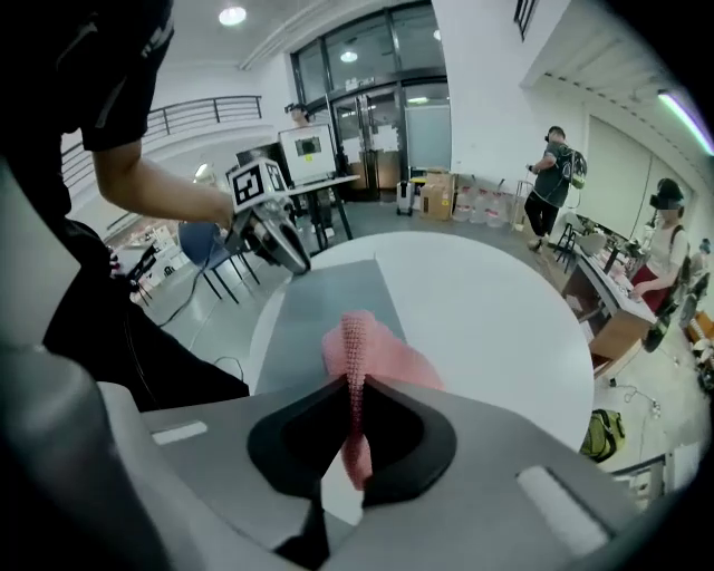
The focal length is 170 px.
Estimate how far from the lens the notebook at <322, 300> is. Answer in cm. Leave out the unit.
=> 22.9
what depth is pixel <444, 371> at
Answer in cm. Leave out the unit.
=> 15.2
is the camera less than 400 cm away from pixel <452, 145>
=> Yep
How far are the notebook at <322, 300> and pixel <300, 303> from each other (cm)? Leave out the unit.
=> 3.2
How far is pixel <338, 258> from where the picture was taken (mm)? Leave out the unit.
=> 353
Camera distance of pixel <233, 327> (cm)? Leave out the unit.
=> 120.3
